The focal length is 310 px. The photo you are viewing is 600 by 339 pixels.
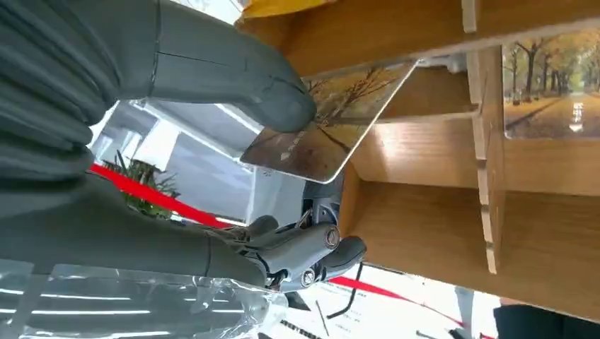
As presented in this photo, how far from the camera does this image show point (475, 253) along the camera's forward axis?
177 mm

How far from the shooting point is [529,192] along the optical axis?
0.174 m

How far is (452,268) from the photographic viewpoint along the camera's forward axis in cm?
18.1

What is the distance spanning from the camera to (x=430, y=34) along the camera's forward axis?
10.9cm

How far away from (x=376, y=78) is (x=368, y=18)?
0.044 m

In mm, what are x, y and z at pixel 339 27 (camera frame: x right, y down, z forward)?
(19, -71, 150)

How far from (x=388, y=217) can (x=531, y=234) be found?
0.083 m

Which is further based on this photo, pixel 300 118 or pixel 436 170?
pixel 436 170

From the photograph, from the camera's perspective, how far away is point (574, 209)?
159 millimetres

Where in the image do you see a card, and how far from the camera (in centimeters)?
(322,133), 9.9 centimeters

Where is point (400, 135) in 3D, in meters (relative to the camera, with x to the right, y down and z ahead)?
(0.064, -0.023, 0.197)

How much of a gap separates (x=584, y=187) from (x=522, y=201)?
0.091 feet

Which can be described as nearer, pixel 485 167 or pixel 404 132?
pixel 485 167

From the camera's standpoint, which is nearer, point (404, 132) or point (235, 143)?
point (404, 132)

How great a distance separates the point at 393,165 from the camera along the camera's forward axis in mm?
218

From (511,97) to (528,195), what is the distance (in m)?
0.066

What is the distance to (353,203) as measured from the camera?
236 mm

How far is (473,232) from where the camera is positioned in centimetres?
18.3
